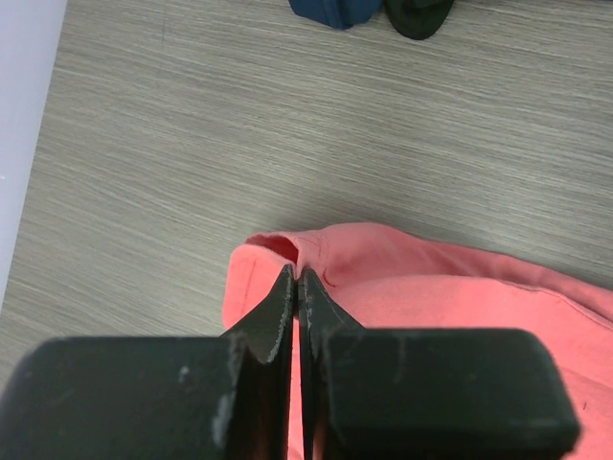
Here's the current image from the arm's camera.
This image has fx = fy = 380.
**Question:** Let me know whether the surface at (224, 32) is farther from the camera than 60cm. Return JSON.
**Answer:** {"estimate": false}

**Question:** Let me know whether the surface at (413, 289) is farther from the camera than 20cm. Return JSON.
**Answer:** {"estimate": true}

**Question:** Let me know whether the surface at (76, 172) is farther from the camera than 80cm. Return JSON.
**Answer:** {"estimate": false}

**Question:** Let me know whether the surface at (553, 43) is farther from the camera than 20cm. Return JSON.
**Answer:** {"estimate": true}

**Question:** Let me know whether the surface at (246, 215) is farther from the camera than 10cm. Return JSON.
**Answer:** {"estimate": true}

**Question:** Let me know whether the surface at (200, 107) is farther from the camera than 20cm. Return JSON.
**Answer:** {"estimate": true}

